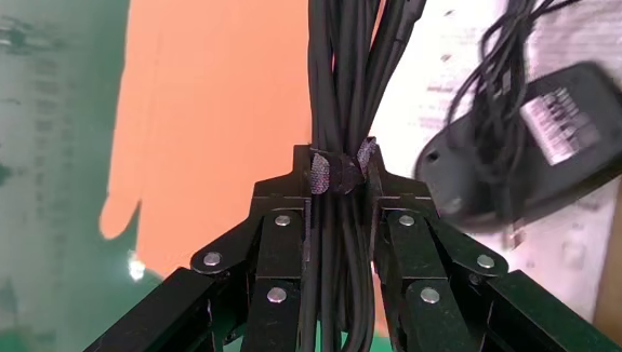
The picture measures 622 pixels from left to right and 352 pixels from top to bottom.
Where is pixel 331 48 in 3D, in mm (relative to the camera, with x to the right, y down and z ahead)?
(7, -41, 147)

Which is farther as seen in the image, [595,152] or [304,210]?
[595,152]

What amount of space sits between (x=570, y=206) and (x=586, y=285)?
0.036 metres

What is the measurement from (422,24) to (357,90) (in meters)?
0.136

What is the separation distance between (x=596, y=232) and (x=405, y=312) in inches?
6.26

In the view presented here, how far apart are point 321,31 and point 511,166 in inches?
5.10

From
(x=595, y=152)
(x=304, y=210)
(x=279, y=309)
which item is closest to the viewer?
(x=279, y=309)

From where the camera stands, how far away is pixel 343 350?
0.511 ft

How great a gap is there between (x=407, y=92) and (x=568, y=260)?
0.395ft

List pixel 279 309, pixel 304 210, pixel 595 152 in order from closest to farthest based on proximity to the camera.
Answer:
pixel 279 309
pixel 304 210
pixel 595 152

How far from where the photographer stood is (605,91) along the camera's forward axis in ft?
0.647

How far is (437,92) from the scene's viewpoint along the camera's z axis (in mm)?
257

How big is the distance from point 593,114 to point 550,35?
4.4 centimetres

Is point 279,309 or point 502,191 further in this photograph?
point 502,191

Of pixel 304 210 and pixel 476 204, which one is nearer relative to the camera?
pixel 304 210

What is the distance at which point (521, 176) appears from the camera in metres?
0.221

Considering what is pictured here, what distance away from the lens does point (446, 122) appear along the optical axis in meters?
0.255

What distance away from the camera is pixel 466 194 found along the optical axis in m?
0.238

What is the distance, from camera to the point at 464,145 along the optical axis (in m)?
0.239

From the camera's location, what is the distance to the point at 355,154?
15.4cm

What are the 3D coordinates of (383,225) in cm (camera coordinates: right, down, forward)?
(2.0, 1.3, 12.9)

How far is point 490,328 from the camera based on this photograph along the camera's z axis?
0.343 feet

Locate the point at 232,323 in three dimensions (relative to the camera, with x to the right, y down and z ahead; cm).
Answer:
(-1.8, 3.4, 11.1)
